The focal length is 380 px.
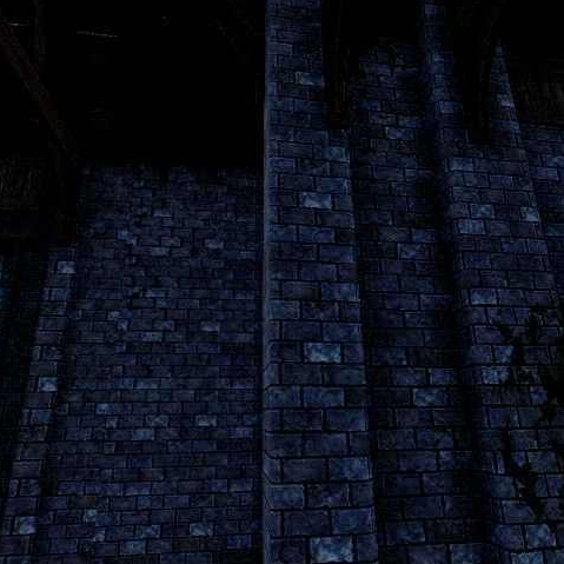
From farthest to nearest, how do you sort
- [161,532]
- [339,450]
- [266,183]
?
[161,532] > [266,183] > [339,450]

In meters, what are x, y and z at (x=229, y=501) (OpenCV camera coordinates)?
(-0.82, 3.37, 5.55)

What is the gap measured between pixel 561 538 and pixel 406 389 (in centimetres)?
165

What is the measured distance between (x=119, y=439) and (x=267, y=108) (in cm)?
511

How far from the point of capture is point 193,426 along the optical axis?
5860mm

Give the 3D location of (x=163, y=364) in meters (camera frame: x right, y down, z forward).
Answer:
(-1.96, 1.37, 6.14)

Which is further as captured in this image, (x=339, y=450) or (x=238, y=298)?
(x=238, y=298)

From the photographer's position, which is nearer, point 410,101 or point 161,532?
point 410,101

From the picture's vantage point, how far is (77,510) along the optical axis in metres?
5.26

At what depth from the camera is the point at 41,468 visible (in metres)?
5.33

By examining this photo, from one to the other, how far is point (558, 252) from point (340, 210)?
2627 millimetres

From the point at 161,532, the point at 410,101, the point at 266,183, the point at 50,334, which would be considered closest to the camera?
the point at 266,183

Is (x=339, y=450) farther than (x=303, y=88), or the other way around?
(x=303, y=88)

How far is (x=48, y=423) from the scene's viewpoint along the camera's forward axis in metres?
5.55

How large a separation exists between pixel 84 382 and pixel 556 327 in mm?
6321

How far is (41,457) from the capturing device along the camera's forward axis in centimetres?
538

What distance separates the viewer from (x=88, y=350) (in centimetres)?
606

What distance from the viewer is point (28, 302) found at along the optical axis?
640cm

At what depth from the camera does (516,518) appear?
2941 millimetres

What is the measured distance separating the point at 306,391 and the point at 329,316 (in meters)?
0.69

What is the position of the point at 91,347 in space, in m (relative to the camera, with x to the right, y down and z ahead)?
(-3.10, 1.09, 6.07)

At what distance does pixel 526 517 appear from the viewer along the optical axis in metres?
2.96

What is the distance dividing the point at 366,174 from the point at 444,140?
0.91 meters
